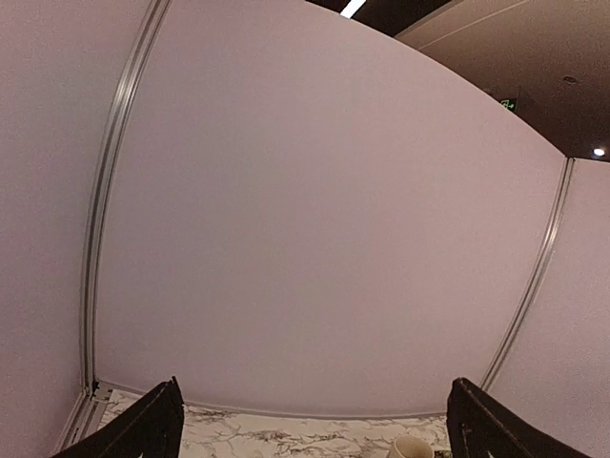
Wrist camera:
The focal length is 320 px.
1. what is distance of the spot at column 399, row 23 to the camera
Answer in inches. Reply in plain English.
It's about 97.3 inches away.
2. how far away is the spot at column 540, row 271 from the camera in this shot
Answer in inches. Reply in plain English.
Close to 33.8 inches.
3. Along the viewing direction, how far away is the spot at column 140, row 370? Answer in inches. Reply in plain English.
Its depth is about 25.1 inches.
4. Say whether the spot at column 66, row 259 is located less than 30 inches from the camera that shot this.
Yes.
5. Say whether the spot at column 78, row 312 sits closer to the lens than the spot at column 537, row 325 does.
Yes.
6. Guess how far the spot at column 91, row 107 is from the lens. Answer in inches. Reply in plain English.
Maybe 15.5 inches.
